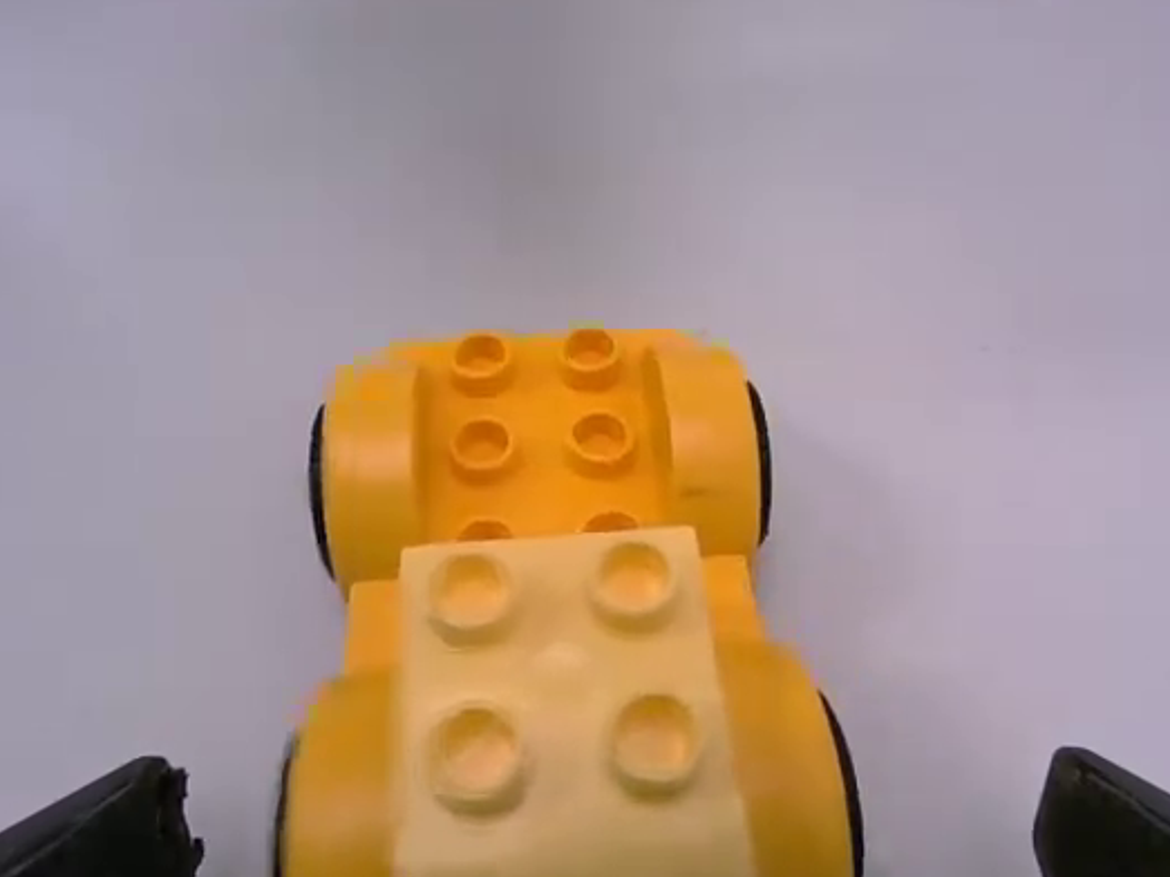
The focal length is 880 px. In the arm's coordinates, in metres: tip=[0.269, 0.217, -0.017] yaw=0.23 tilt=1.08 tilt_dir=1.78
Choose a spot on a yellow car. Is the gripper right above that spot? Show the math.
Yellow car: at (535, 459)
Spot straight below the gripper: (613, 804)
Gap right in the picture ≈ -0.010 m
Gap up in the picture ≈ 0.048 m
Picture right, in the arm's axes = (cos(yaw), sin(yaw)) = (cos(0.23), sin(0.23)) = (0.974, 0.228)
Picture up, in the arm's axes = (-sin(yaw), cos(yaw)) = (-0.228, 0.974)
Move = gap right × picture right + gap up × picture up = -0.010 × (0.974, 0.228) + 0.048 × (-0.228, 0.974) = (-0.021, 0.044) m
Goal = tip + move = (0.269, 0.217) + (-0.021, 0.044) = (0.248, 0.261) m
Length of the move = √((-0.021)² + 0.044²) = 0.049 m
Lined up (within 0.02 m)? 0.049 ≥ 0.02, so no
